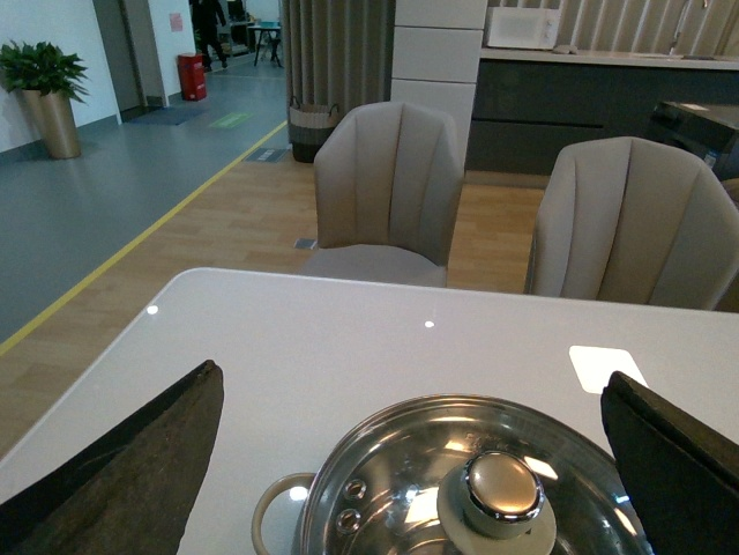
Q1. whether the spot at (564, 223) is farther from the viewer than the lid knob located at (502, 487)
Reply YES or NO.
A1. YES.

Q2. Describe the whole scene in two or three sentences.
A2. A metal pot with a shiny lid sits on a glossy white table, with two dark gripper fingers reaching in from the sides. Two upholstered chairs stand on the far side of the table, on a wood-look floor. Behind them are a dark counter with a white appliance on it, a curtain, and a hallway with a potted plant and a red bin.

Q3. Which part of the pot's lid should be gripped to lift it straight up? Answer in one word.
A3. Knob

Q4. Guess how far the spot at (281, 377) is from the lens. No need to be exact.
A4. About 614 millimetres.

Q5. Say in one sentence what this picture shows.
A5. The picture shows a robot gripper's view of a lidded metal pot on a white table, with chairs and an indoor space behind it.

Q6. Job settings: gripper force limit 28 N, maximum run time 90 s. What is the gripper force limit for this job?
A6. 28 N

